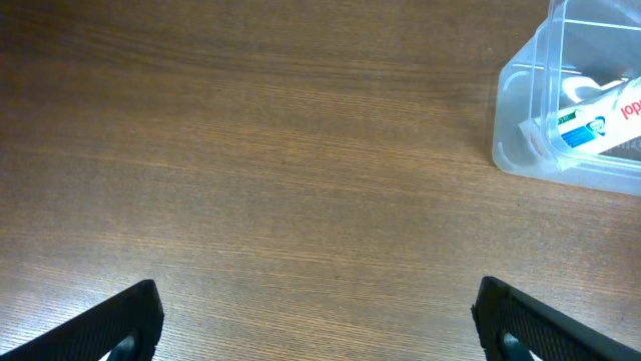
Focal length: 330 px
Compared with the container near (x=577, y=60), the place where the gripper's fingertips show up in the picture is lower.
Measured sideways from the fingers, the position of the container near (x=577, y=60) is 9 inches to the right.
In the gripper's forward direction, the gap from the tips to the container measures 10 inches.
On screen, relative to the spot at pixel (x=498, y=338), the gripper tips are higher.
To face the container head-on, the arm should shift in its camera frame up.
